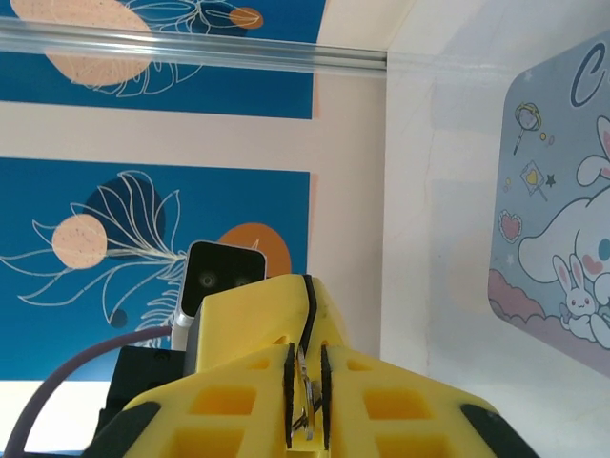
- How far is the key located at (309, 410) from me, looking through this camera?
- roughly 100 mm
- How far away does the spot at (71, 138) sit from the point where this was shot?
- roughly 719 mm
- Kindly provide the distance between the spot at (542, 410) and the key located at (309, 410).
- roughly 250 mm
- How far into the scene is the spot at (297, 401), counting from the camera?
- roughly 101 mm
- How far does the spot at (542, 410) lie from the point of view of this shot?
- roughly 264 mm
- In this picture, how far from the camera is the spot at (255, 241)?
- roughly 732 mm
